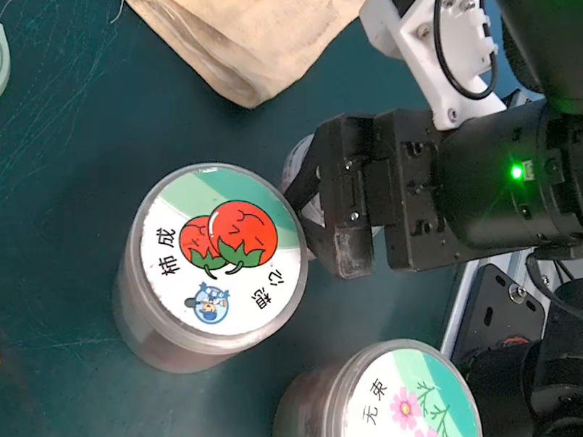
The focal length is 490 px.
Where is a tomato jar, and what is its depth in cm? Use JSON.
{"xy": [211, 271], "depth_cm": 21.6}
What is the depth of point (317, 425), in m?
0.237
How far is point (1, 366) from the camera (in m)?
0.238
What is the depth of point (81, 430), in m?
0.243
